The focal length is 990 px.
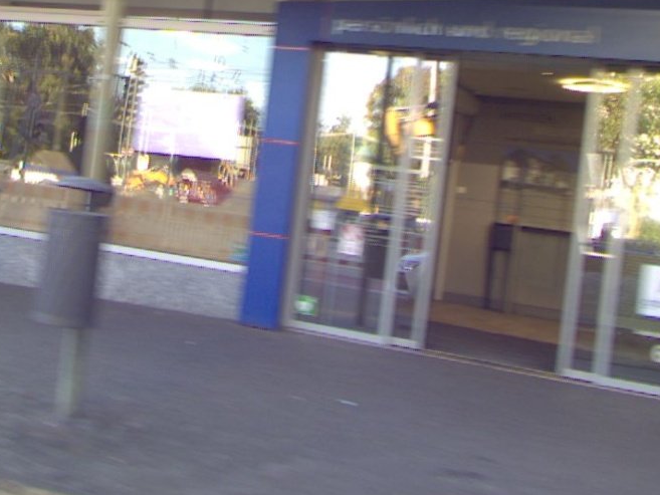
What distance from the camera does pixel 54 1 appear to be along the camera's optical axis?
32.0ft

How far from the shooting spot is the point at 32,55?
1415 cm

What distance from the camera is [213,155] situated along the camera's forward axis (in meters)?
8.95

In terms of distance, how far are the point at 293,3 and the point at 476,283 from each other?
608cm

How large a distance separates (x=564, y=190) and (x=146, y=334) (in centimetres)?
714

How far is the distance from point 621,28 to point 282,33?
103 inches

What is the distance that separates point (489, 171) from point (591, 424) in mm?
6993

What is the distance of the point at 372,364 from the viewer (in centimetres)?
771

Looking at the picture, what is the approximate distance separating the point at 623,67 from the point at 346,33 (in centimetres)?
214

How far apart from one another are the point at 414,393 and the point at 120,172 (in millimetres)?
4404

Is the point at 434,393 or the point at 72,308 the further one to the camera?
the point at 434,393

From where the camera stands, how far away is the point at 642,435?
6.80m

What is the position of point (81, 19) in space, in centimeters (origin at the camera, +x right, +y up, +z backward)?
(-235, 208, -906)

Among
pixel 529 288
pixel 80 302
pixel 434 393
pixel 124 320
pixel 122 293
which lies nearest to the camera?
pixel 80 302

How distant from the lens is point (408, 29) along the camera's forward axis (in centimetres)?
810

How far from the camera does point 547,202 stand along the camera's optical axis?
13325 mm

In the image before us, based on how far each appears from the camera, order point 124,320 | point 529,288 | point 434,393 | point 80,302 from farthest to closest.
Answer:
point 529,288 > point 124,320 > point 434,393 > point 80,302

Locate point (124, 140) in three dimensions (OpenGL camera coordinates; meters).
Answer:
(-2.08, 1.04, -9.80)

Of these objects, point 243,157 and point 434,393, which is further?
point 243,157

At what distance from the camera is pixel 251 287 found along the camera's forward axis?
843 cm

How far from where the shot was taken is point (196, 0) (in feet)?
30.6

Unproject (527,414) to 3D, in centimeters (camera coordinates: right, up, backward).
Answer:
(126, -105, -688)

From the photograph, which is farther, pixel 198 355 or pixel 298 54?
pixel 298 54
